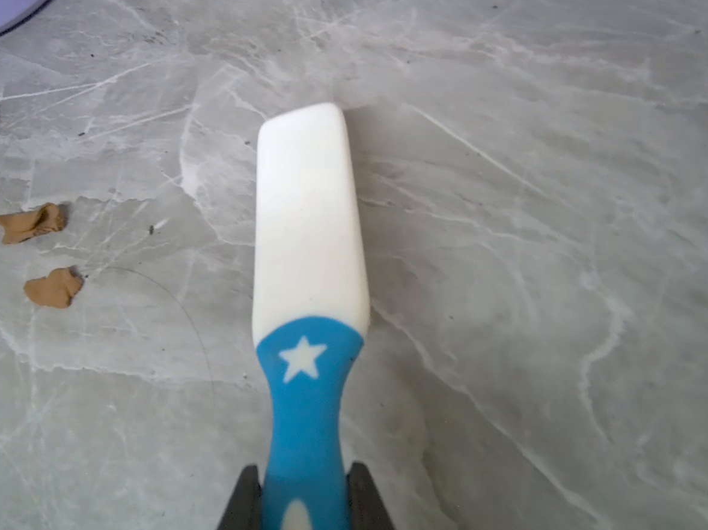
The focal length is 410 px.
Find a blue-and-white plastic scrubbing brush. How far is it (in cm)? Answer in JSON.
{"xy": [310, 224], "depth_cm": 12.5}
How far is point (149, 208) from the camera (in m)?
0.197
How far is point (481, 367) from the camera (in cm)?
13.5
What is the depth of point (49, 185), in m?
0.221
